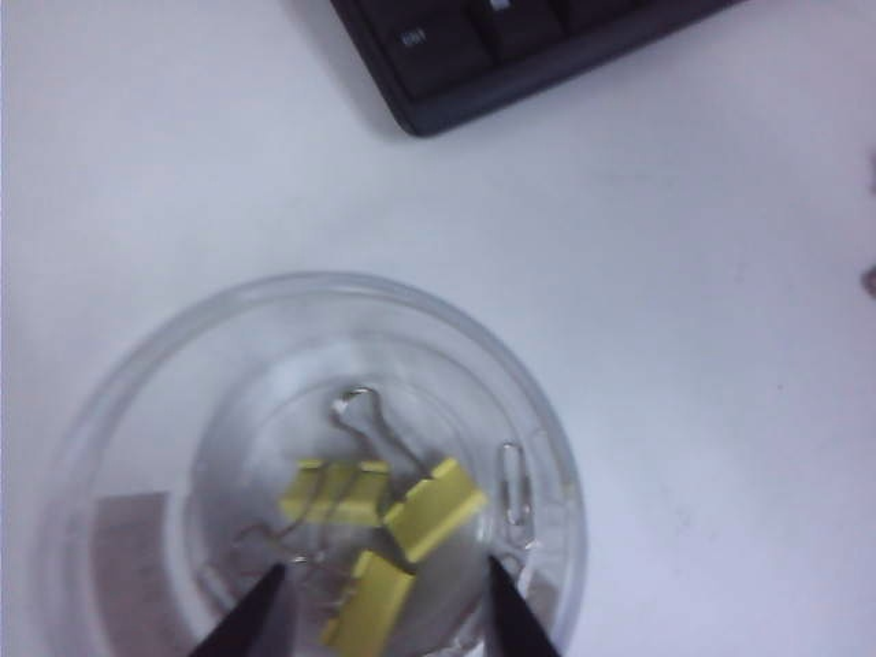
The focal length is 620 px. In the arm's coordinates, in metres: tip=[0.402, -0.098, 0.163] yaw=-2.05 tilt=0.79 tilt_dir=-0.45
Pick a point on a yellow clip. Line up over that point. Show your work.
Yellow clip: pixel (378, 589)
Spot straight below the gripper: (419, 551)
Error right in the image ≈ -0.011 m
Error up in the image ≈ -0.009 m
Image right, in the arm's axes = (cos(yaw), sin(yaw)) = (cos(-2.05), sin(-2.05)) = (-0.461, -0.887)
Image up, in the arm's axes = (-sin(yaw), cos(yaw)) = (0.887, -0.461)
Move = error right * image right + error up * image up = -0.011 * (-0.461, -0.887) + (-0.009) * (0.887, -0.461) = (-0.003, 0.014) m
New position = tip + move = (0.402, -0.098) + (-0.003, 0.014) = (0.399, -0.084) m
Distance to move = sqrt((-0.003)^2 + 0.014^2) = 0.014 m
Lined up to begin with (within 0.02 m)? 0.014 < 0.02, so yes
